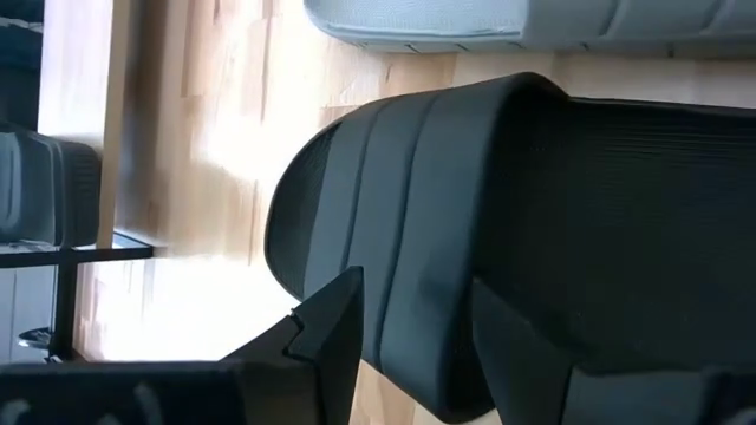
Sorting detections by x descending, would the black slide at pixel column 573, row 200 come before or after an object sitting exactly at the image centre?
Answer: Before
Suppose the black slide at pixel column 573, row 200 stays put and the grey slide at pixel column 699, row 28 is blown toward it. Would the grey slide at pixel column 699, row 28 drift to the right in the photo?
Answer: No
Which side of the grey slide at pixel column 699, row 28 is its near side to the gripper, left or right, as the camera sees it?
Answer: Left
